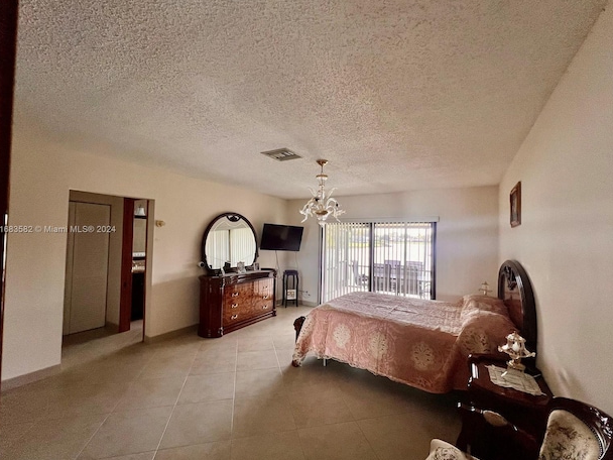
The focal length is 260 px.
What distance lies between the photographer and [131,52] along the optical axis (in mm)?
1327

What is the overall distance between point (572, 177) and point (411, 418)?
2.17m

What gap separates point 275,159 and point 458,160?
208 centimetres

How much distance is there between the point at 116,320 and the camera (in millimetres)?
4238

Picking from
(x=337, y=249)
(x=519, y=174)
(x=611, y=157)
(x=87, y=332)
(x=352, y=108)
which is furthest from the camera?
(x=337, y=249)

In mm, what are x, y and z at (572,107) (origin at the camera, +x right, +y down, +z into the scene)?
(1348, -623, 1290)

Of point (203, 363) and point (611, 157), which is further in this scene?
point (203, 363)

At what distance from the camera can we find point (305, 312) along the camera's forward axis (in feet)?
17.8

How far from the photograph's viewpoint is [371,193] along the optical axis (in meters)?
5.14

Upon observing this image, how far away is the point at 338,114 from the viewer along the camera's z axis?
1.91 meters

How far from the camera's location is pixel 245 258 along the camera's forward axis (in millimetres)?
5075

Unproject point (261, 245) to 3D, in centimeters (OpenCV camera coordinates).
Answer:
(-91, 31, 531)

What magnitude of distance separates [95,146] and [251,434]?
3.15 m

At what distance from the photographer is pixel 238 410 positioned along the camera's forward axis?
7.53 ft

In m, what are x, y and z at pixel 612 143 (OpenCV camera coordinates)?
(1.14, -0.32, 0.95)

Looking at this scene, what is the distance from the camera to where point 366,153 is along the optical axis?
2.78 metres

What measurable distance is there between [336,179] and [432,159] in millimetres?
1427

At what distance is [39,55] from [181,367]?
3003mm

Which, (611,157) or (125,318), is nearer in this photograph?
(611,157)

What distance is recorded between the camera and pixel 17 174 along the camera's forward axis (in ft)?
8.35

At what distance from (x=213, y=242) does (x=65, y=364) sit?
228 cm

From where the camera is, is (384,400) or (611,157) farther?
(384,400)

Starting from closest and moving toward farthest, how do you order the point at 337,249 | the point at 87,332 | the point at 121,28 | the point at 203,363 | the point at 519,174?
the point at 121,28
the point at 519,174
the point at 203,363
the point at 87,332
the point at 337,249
